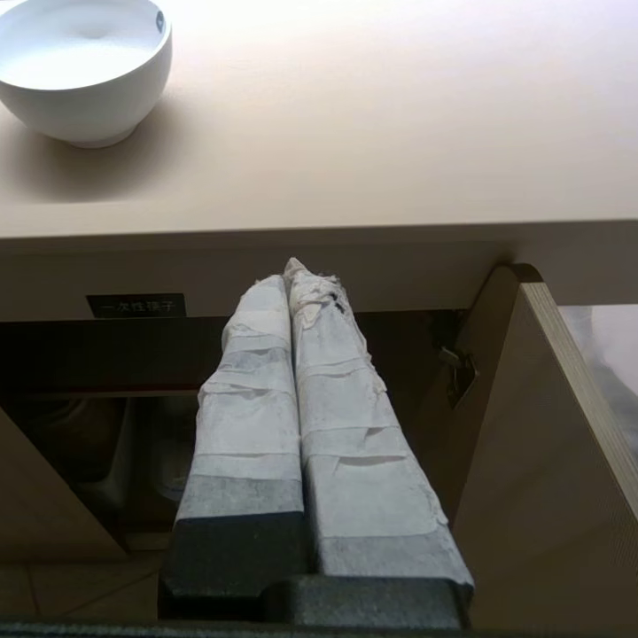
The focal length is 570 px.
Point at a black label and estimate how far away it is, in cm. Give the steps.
Location: (136, 305)
Endpoints: (90, 307), (185, 305)
Size in the image = √((185 - 90)² + (307 - 305)²) = 95 px
Physical size ≈ 6.7 cm
Depth = focal length · physical size / size in the image = 570 · 6.7 / 95 = 40.2 cm
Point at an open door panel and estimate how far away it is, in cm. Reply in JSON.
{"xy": [559, 460], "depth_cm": 34.0}
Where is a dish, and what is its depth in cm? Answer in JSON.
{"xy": [76, 66], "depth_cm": 38.4}
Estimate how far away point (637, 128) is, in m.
0.370
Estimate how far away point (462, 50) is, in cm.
42.4
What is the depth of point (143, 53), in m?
0.377
